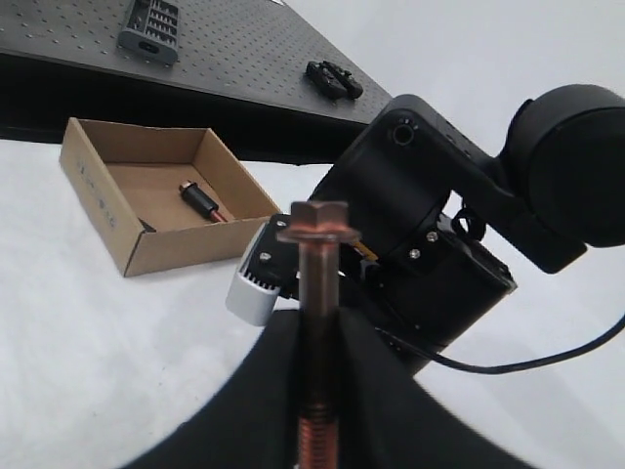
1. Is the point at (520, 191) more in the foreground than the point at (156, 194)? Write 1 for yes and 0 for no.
1
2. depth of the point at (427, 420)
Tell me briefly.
7.1 cm.
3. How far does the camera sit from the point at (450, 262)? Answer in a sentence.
I'd say 23.4 cm.
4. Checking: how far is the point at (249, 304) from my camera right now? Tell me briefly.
Roughly 20.6 cm from the viewpoint.
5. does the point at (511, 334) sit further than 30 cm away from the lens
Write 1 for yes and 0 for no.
1
